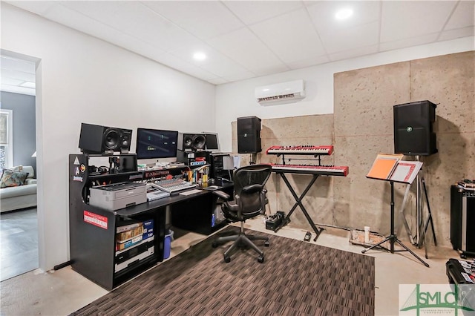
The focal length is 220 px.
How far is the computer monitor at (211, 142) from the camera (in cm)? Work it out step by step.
Opposite edges: (211, 132), (211, 150)
Physical span ≈ 33.8 cm
Span in pixels = 150 − 132 = 18 px
Distance = focal length × physical span ÷ span in pixels = 220 × 33.8 ÷ 18 = 413.1 cm
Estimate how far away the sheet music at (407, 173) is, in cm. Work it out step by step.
Opposite edges: (389, 179), (422, 163)
Physical span ≈ 43.8 cm
Span in pixels = √((422 − 389)² + (179 − 163)²) = 37 px
Distance = focal length × physical span ÷ span in pixels = 220 × 43.8 ÷ 37 = 260.4 cm
